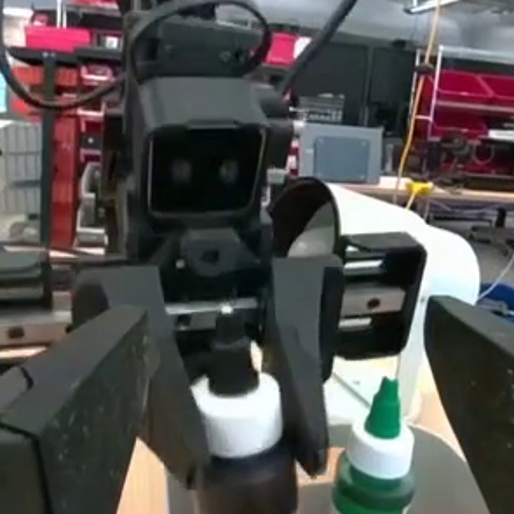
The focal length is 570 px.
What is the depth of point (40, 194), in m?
2.57
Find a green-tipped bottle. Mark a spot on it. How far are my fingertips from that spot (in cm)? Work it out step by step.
Where the fingertips would meet: pixel (291, 316), depth: about 10.9 cm
Green-tipped bottle: pixel (375, 486), depth: about 23.6 cm
Ahead = object depth - fingertip depth = 23.6 - 10.9 = 12.7 cm
Right of the fingertips: about 4.8 cm
Down from the fingertips: about 9.3 cm
Straight-line distance = sqrt(ahead^2 + right^2 + down^2) = sqrt(12.7^2 + 4.8^2 + 9.3^2) = 16.5 cm
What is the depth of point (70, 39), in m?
2.39
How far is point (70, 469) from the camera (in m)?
0.07
